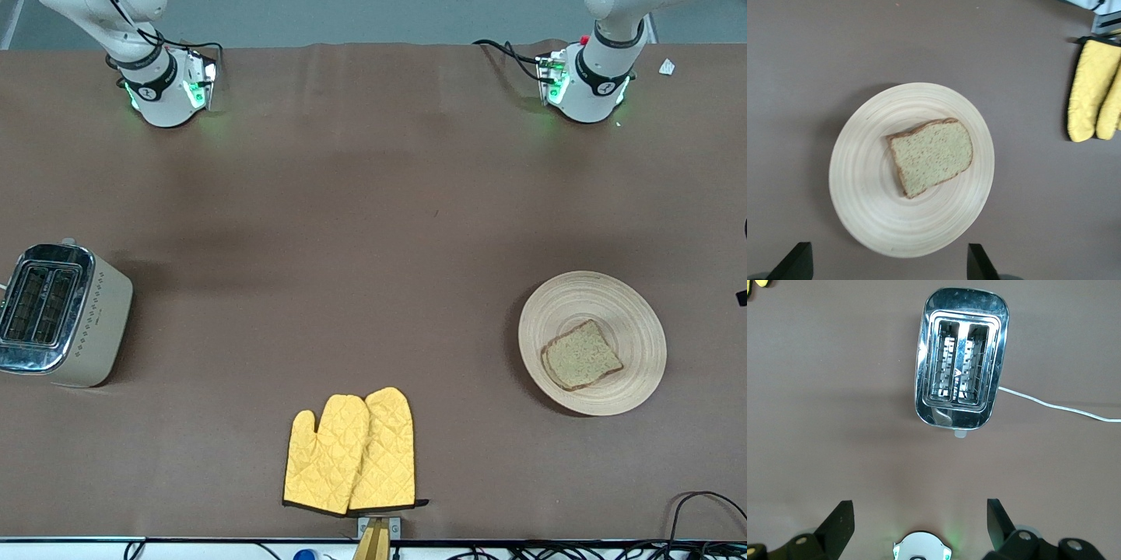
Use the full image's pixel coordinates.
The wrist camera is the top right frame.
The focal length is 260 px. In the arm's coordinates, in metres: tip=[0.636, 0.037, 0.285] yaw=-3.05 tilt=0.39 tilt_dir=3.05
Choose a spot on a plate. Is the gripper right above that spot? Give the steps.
Plate: at (863, 191)
Going straight down, the gripper lands at: (836, 177)
Gap right in the image ≈ 0.044 m
Gap up in the image ≈ -0.031 m
Image right, in the arm's axes = (cos(yaw), sin(yaw)) = (cos(-3.05), sin(-3.05)) = (-0.996, -0.091)
Image up, in the arm's axes = (-sin(yaw), cos(yaw)) = (0.091, -0.996)
Move = gap right × image right + gap up × image up = 0.044 × (-0.996, -0.091) + (-0.031) × (0.091, -0.996) = (-0.047, 0.027) m
New position = tip + move = (0.636, 0.037) + (-0.047, 0.027) = (0.589, 0.064) m
Distance to move = √((-0.047)² + 0.027²) = 0.054 m
Lined up (within 0.02 m)? 0.054 ≥ 0.02, so no
